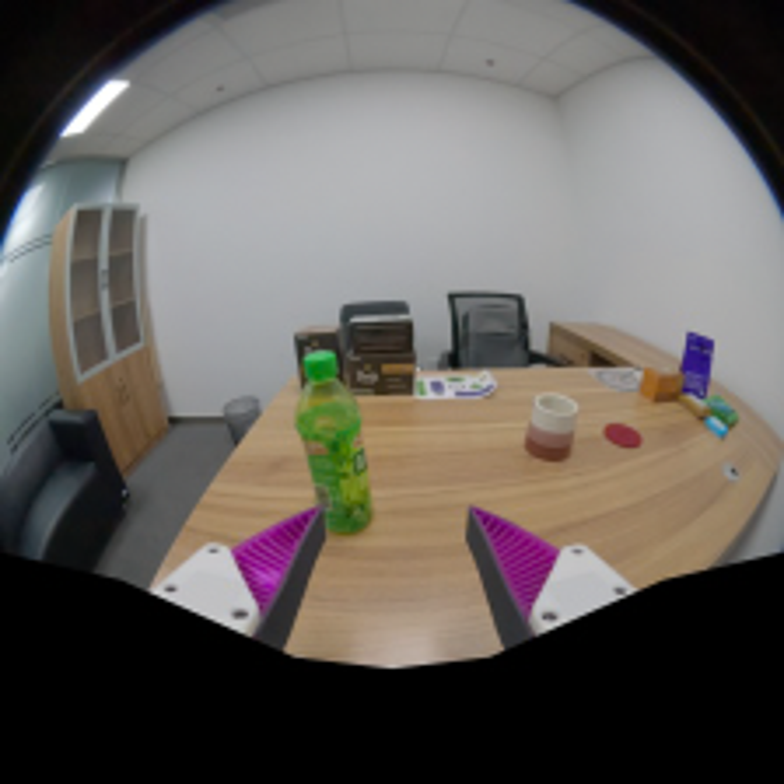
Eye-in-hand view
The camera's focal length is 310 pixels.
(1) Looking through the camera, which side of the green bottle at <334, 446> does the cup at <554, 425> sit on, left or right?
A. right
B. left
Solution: A
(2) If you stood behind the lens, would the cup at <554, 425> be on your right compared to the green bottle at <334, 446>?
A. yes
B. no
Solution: A
